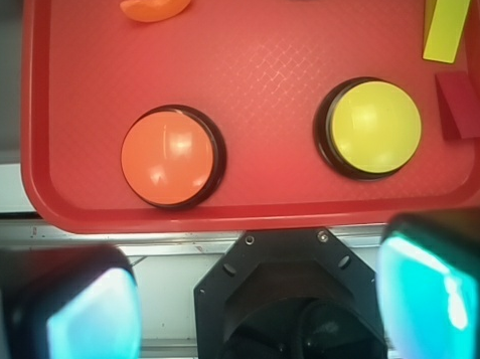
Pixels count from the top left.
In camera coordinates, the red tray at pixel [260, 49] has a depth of 0.290 m.
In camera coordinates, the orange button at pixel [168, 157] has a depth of 0.246 m.
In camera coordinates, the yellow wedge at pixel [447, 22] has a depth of 0.284 m.
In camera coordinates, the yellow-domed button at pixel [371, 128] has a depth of 0.250 m.
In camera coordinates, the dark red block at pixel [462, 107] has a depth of 0.282 m.
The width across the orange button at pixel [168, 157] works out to 0.069 m.
